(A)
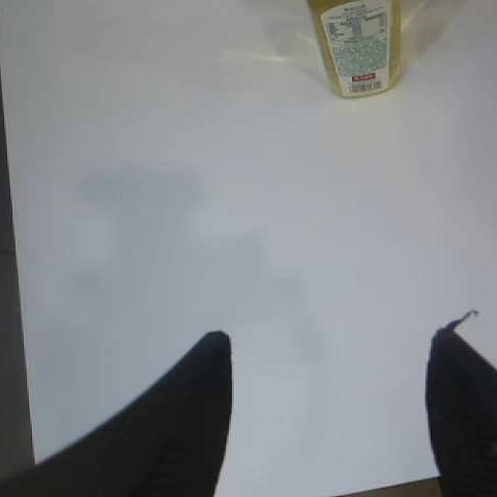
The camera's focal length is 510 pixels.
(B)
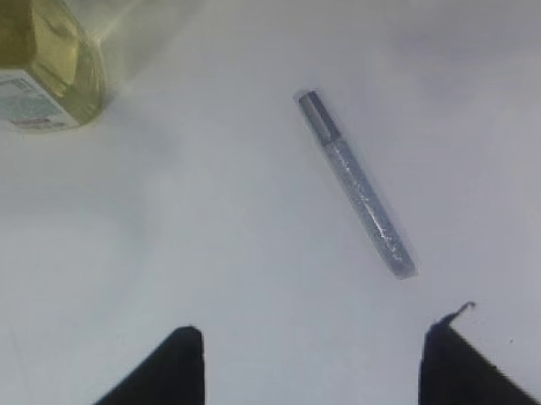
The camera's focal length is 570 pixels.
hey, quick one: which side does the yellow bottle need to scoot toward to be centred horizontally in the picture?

right

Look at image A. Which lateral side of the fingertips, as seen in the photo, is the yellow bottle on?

right

